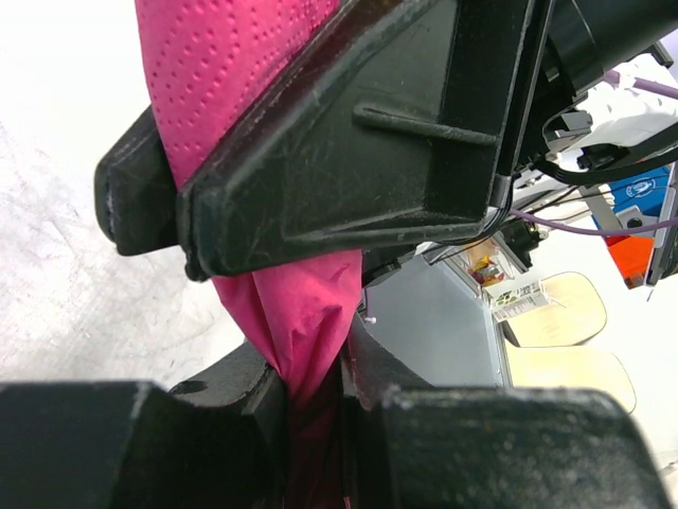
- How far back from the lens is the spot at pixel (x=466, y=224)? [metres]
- ~0.102 metres.
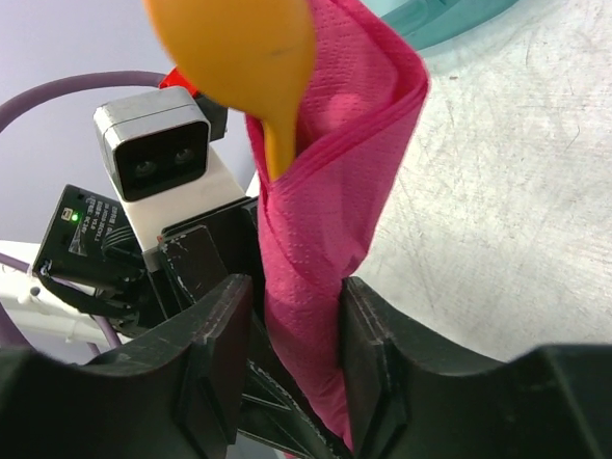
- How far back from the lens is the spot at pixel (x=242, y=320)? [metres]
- ~0.121 metres.
